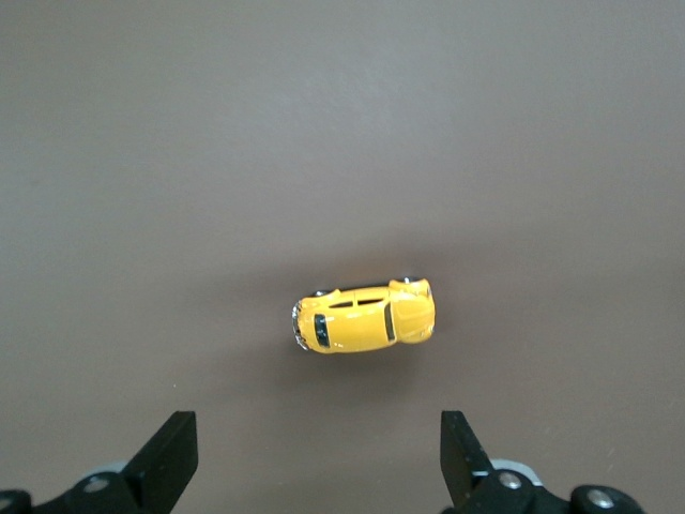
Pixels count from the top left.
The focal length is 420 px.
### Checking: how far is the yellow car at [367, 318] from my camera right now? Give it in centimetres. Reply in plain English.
Roughly 29.8 cm.

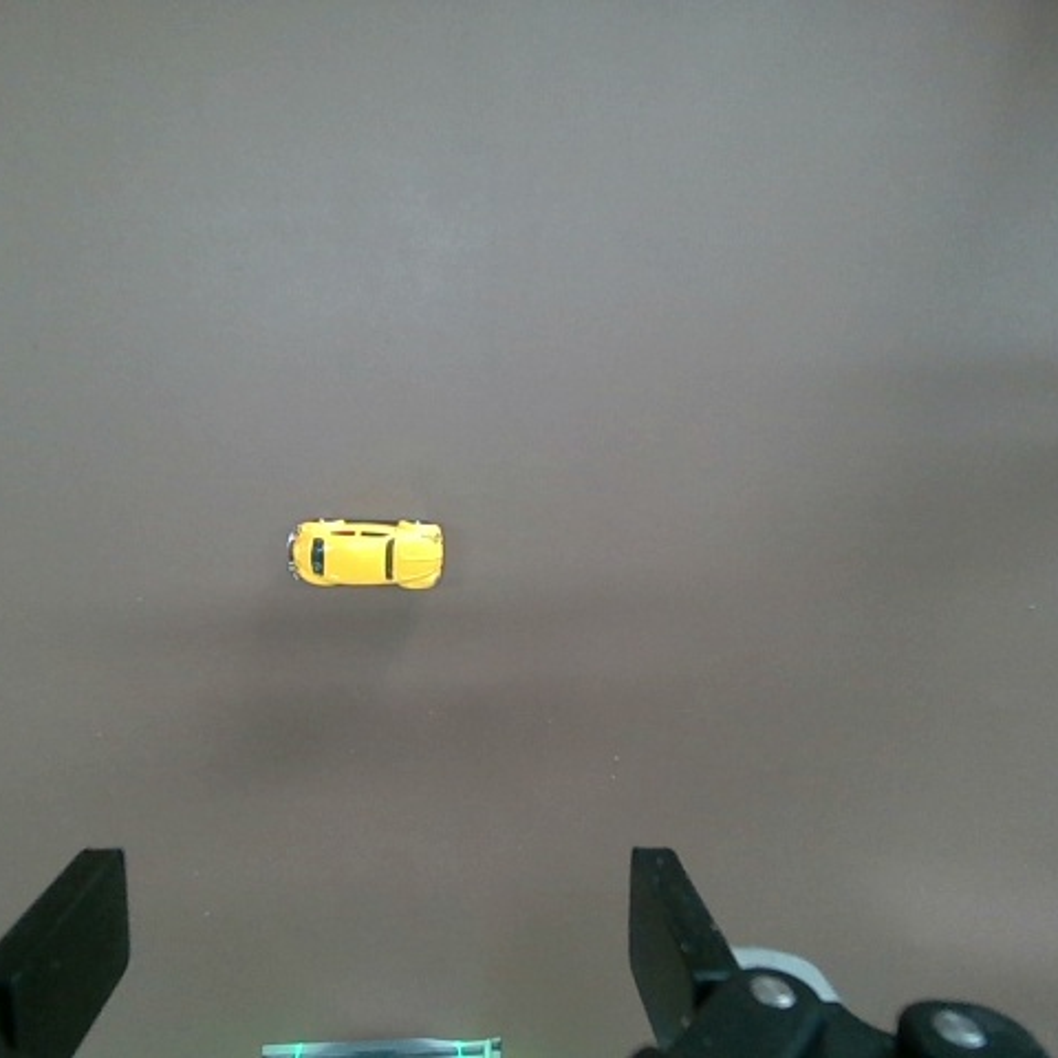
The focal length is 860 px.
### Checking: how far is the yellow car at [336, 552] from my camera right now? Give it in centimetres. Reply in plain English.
Roughly 59.1 cm.

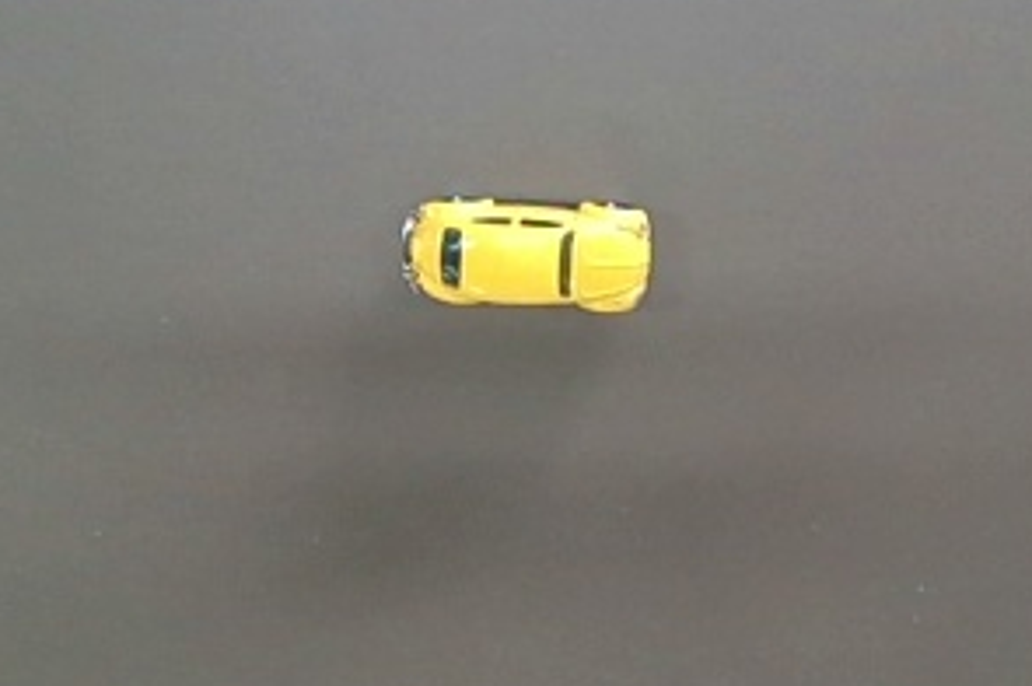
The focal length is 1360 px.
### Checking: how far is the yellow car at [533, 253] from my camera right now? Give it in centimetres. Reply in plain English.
Roughly 58.5 cm.

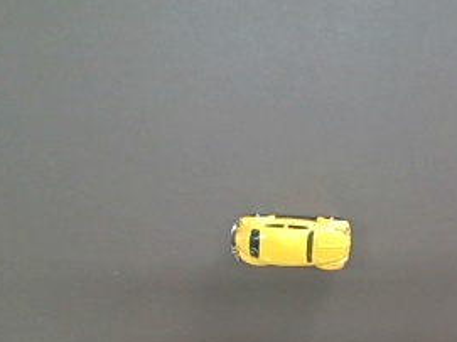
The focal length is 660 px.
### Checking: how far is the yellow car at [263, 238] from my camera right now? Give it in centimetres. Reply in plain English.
Roughly 58.5 cm.

